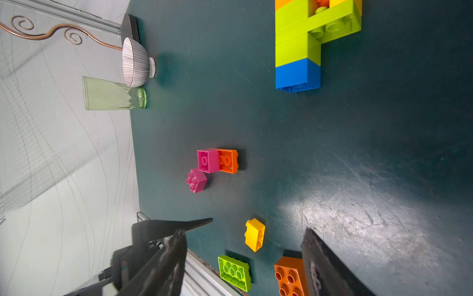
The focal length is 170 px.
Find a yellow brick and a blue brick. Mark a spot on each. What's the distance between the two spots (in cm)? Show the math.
Yellow brick: at (299, 47), depth ≈ 14.6 cm
Blue brick: at (298, 75), depth ≈ 14.8 cm
Gap in the image plane ≈ 2.2 cm
Depth gap = 14.8 - 14.6 = 0.2 cm
Straight-line distance = sqrt(gap in the image plane^2 + depth gap^2) = sqrt(2.2^2 + 0.2^2) = 2.2 cm
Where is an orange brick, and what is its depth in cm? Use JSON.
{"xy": [289, 270], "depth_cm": 18.1}
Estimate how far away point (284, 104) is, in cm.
19.4
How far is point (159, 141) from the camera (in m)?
0.475
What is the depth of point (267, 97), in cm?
21.0
